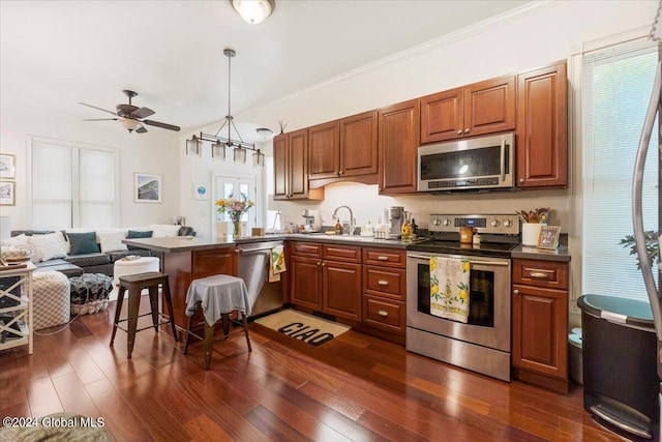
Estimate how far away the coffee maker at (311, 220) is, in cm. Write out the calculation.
Endpoints: (311, 209), (311, 231)
True span: about 30.4 cm
Span in the image = 231 - 209 = 22 px
Focal length: about 300 px
Depth = focal length * true span / span in the image = 300 * 30.4 / 22 = 414.5 cm
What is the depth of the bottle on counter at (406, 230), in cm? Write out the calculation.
Endpoints: (407, 219), (407, 241)
True span: about 21.3 cm
Span in the image = 241 - 219 = 22 px
Depth = focal length * true span / span in the image = 300 * 21.3 / 22 = 290.5 cm
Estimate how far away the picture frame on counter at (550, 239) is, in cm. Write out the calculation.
Endpoints: (548, 225), (548, 250)
True span: about 17.9 cm
Span in the image = 250 - 225 = 25 px
Depth = focal length * true span / span in the image = 300 * 17.9 / 25 = 214.8 cm
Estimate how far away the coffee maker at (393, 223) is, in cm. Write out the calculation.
Endpoints: (394, 205), (394, 238)
True span: about 34.7 cm
Span in the image = 238 - 205 = 33 px
Depth = focal length * true span / span in the image = 300 * 34.7 / 33 = 315.5 cm
